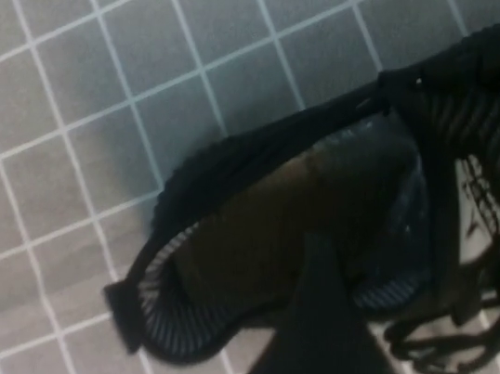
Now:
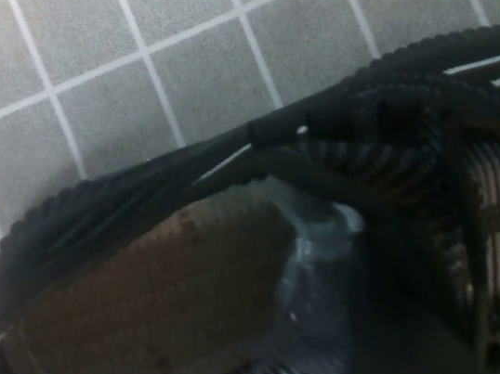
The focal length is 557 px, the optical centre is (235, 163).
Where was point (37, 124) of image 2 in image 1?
[190, 95]
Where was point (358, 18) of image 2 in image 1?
[451, 5]
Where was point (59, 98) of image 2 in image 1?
[208, 75]
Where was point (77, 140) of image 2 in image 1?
[221, 107]
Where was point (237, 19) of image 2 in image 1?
[350, 8]
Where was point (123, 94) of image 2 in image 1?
[257, 70]
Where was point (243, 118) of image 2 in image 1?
[354, 87]
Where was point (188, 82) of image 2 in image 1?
[309, 59]
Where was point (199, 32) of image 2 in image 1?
[319, 20]
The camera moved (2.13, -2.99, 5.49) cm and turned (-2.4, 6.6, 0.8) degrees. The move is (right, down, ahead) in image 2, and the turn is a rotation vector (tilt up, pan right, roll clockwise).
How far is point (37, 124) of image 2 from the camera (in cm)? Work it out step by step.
Match in image 1: (190, 95)
Lens distortion: small
Without the rotation = (190, 95) rotated by (2.4, -6.6, -0.8) degrees = (123, 71)
Disparity in x = 123 - 37 = 86 px
Pixels from centre = 123 - 235 = -112 px
Depth = (focal length * move right - pixels from centre * move ahead) / disparity = (557 * 2.13 - (-112) * 5.49) / 86 = (1186.41 - (-614.88)) / 86 = 1801.29 / 86 = 20.9 cm
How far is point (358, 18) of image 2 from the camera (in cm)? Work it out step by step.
Match in image 1: (451, 5)
Lens distortion: small
Without the rotation = (451, 5) rotated by (2.4, -6.6, -0.8) degrees = (380, -17)
Disparity in y = -17 - 18 = -35 px
Pixels from centre = -17 - 163 = -180 px
Depth = (focal length * move down - pixels from centre * move ahead) / disparity = (557 * (-2.99) - (-180) * 5.49) / (-35) = (-1665.43 - (-988.2)) / (-35) = -677.23 / (-35) = 19.3 cm
